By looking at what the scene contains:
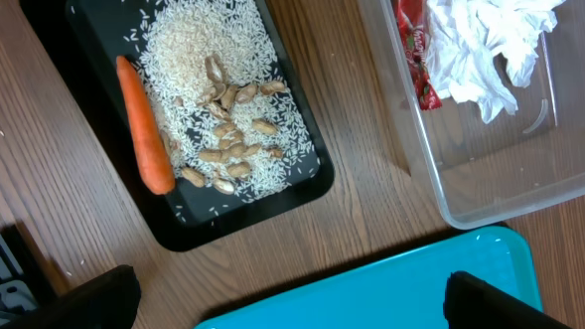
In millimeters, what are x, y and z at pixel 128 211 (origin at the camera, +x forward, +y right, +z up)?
(347, -177, -51)

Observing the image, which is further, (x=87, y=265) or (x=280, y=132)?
(x=87, y=265)

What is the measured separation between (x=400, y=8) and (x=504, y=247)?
29.1 centimetres

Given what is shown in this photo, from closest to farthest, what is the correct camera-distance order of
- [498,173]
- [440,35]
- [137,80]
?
[440,35] < [137,80] < [498,173]

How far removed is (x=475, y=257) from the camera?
0.369 m

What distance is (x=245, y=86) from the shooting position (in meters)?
0.315

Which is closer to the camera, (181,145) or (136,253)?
(181,145)

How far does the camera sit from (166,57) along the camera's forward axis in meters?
0.304

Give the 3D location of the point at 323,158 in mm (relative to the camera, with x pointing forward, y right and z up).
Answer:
(336, 32, 6)

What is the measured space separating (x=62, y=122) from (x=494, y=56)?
0.428m

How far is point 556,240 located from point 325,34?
1.164ft

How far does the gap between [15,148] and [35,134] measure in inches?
1.06

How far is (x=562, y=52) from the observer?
31.7 cm

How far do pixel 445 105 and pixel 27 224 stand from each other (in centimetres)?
46.3

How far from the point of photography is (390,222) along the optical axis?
0.359 metres

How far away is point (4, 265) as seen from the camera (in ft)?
1.105

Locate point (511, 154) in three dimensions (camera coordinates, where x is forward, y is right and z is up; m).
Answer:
(0.344, 0.236, 0.011)

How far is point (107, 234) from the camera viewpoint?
13.86 inches

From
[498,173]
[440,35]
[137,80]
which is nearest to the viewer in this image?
[440,35]

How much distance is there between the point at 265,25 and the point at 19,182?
303 millimetres

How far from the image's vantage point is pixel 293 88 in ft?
1.045

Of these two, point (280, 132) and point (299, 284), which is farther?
point (299, 284)

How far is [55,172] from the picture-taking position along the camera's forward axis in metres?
0.335
